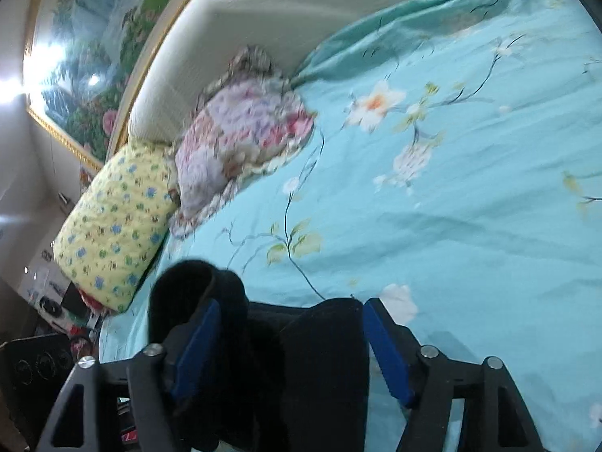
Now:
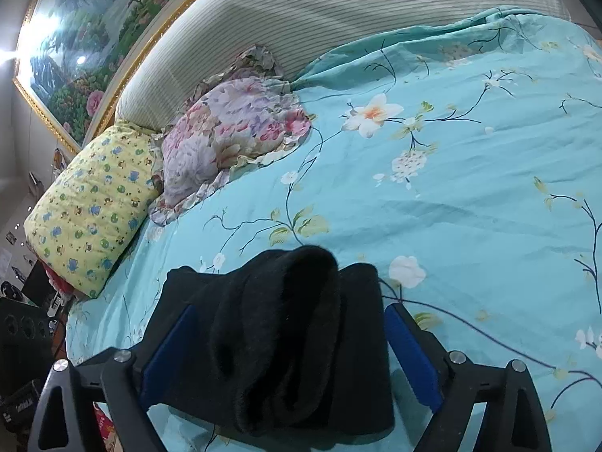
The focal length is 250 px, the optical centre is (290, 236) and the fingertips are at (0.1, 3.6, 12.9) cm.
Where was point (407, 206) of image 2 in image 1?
[405, 218]
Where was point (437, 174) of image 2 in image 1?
[443, 173]
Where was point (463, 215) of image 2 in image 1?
[471, 230]
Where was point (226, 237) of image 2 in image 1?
[232, 253]
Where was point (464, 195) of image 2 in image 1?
[474, 201]
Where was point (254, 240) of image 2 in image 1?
[254, 258]
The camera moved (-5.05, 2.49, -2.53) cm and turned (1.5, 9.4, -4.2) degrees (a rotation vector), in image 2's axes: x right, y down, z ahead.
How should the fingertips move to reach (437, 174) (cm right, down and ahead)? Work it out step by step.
In image 1: (443, 173)
Lens distortion: too large to triangulate
Depth by eye ≈ 21.0 cm
Right of the camera ≈ 14.6 cm
Down from the camera ≈ -6.2 cm
Offset = (right, down, depth) − fingertips = (14.6, -6.2, 21.0) − (0.1, 3.6, 12.9) = (14.5, -9.8, 8.1) cm
Is that point where the fingertips would close? no
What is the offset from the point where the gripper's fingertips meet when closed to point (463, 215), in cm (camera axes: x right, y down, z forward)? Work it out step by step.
In image 1: (471, 230)
Lens distortion: too large to triangulate
Depth by eye ≈ 17.0 cm
Right of the camera ≈ 14.4 cm
Down from the camera ≈ -1.8 cm
Offset = (right, down, depth) − fingertips = (14.4, -1.8, 17.0) − (0.1, 3.6, 12.9) = (14.3, -5.4, 4.1) cm
Is that point where the fingertips would close? no
